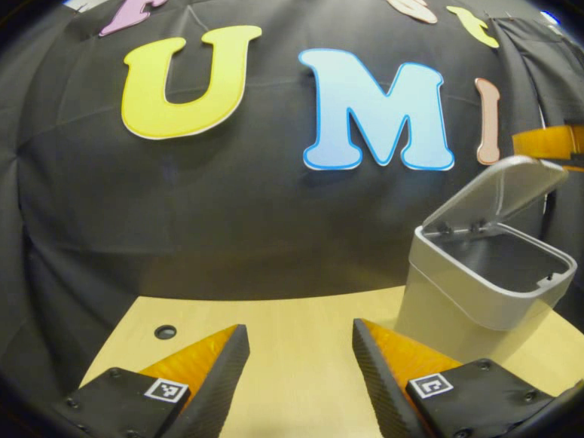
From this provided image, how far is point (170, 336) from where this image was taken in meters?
0.426

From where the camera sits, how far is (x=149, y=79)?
1.207 feet

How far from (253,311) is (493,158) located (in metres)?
0.825

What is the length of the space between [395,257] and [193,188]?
50.8 centimetres

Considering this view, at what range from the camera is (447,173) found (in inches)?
19.42

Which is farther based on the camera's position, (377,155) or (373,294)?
(373,294)

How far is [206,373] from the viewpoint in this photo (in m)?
0.082

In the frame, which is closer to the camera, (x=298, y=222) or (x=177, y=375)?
(x=177, y=375)

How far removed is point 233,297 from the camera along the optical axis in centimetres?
56.5

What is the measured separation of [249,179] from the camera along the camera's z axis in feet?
1.537

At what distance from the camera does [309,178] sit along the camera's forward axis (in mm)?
475

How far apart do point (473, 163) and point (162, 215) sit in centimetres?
79.8

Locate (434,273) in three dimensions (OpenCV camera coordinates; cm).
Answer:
(17.0, 7.4, 24.3)

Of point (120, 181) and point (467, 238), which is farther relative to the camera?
point (120, 181)

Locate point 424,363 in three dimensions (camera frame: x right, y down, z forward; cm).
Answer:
(6.0, 7.6, 7.8)

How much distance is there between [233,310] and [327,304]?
0.759ft

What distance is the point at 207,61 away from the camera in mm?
378

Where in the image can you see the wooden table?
(297, 381)

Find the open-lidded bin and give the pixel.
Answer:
[485,275]
